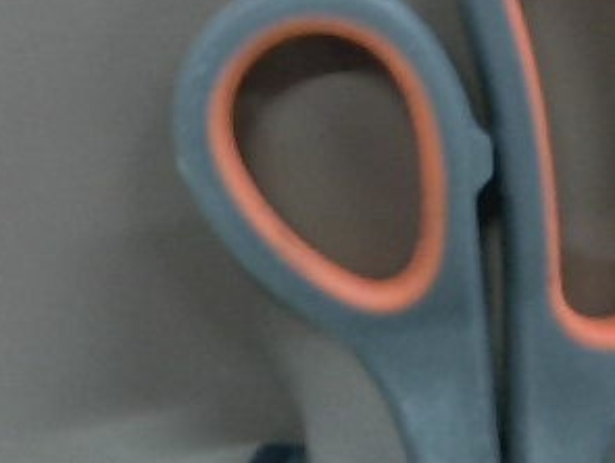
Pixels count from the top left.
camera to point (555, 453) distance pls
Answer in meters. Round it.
0.14 m.
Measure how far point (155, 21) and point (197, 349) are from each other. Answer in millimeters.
49 mm.
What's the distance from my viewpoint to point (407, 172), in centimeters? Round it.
14 cm.
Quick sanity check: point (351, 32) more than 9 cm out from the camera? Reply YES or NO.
YES.
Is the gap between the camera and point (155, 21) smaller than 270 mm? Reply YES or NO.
YES.
